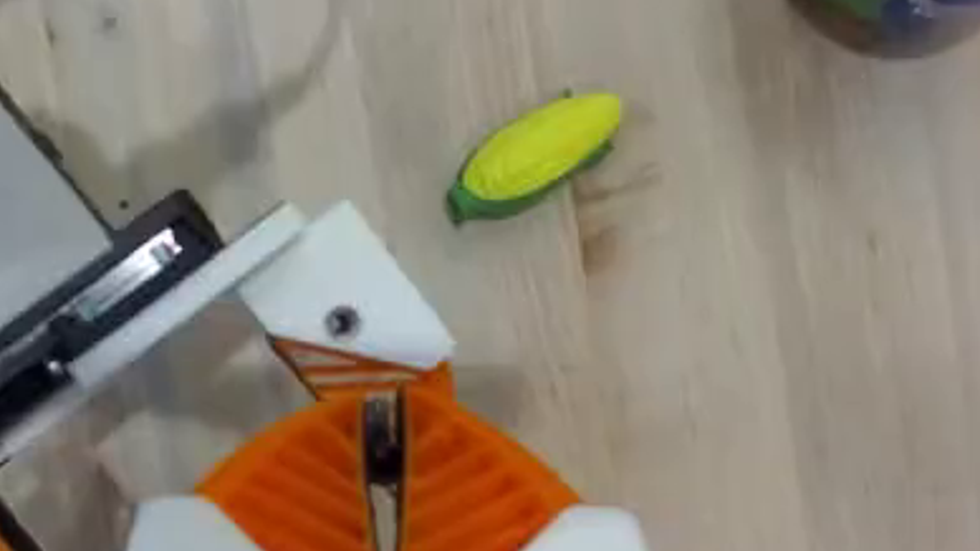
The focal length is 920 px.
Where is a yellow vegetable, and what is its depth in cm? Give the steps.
Pixel: (539, 150)
Edge pixels: (446, 206), (619, 107)
Apparent span = √((619 − 446)² + (206 − 107)²) = 199 px
True span ≈ 9.0 cm
Depth = focal length × true span / apparent span = 920 × 9.0 / 199 = 41.6 cm
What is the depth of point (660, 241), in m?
0.447
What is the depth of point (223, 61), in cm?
42.6
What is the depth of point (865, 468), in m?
0.459
